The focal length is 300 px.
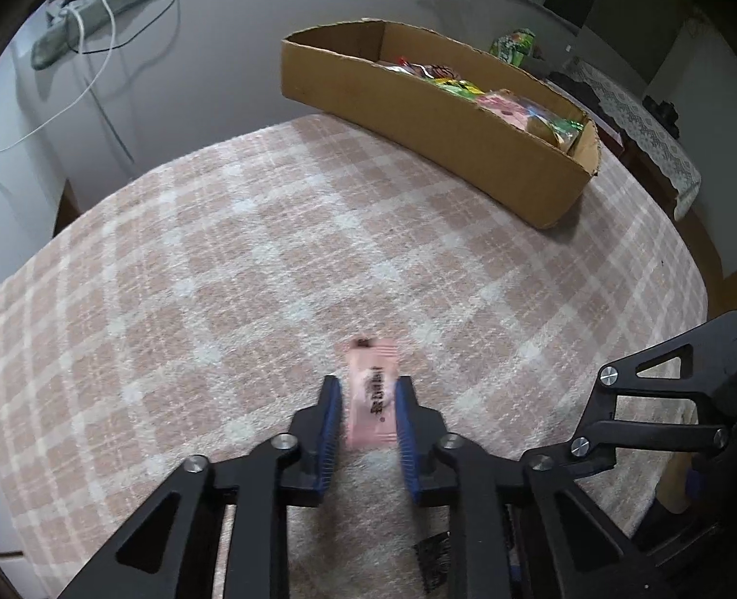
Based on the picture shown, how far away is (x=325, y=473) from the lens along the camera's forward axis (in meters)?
0.073

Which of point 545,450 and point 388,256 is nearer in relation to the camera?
point 545,450

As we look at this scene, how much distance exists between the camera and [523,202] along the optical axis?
17.4 cm

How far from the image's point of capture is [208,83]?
39.0cm

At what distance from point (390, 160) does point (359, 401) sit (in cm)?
15.9

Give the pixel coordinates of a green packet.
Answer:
(514, 45)

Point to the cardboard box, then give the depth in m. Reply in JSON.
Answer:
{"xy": [422, 146], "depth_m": 0.189}

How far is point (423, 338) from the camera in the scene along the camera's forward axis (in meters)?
0.140

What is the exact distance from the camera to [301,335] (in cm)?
13.3

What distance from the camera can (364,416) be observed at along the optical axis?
120mm

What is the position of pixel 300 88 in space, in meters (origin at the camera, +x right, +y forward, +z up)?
(-0.057, 0.199, 0.177)

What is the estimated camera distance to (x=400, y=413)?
0.104 m

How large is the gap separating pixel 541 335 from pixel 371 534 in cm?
13.6

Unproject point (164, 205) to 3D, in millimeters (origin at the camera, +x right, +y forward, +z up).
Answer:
(-131, 153, 62)

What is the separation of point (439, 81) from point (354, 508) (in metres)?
0.311

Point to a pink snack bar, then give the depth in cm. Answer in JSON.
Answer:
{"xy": [372, 398], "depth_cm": 12.4}

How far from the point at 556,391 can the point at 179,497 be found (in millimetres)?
173

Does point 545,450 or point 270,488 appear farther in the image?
point 545,450

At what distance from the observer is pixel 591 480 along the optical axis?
0.368 feet

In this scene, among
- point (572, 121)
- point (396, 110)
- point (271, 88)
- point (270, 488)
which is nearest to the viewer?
point (270, 488)

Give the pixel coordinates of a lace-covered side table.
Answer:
[640, 127]

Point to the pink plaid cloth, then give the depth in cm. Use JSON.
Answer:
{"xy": [228, 277], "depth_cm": 13.9}
